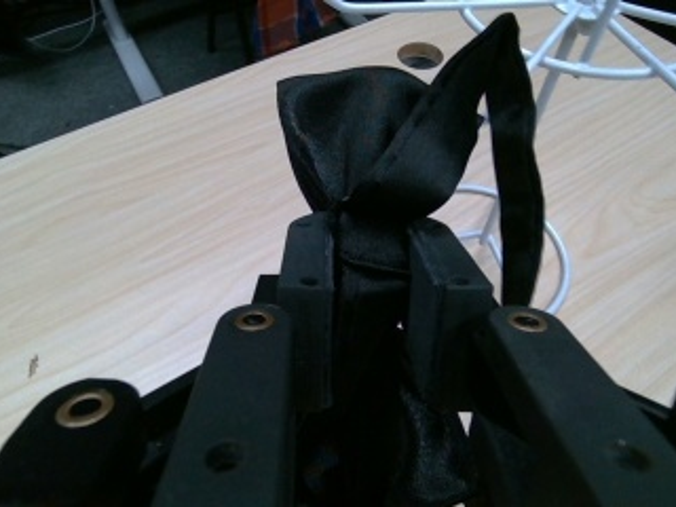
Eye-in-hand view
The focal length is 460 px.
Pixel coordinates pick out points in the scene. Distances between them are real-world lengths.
What distance is there between pixel (571,347) and pixel (203,58)? A rough figure will do. Use a full sentence.
The actual distance between pixel (571,347) and pixel (203,58) is close to 172 cm.
What distance is there between pixel (132,216) and pixel (512,402)? A rough figure will do. Use a full sentence.
The actual distance between pixel (132,216) and pixel (512,402) is close to 38 cm.
What distance is there between pixel (106,368) and pixel (459,260)? A rough figure will do. Use a full sentence.
The actual distance between pixel (106,368) and pixel (459,260) is close to 30 cm.
Could you estimate how far pixel (203,58) is from the camera? A rough figure will do. Use a full sentence.
Relative to the camera, pixel (203,58) sits at a depth of 157 cm.
Depth to pixel (459,260), please. A rough figure will do. Tell me briefly.
Measured from the camera, pixel (459,260) is 9 cm away.
Give me the range from the camera to pixel (571,347). A rough figure will do. Tell me briefly.
Measured from the camera, pixel (571,347) is 7 cm away.
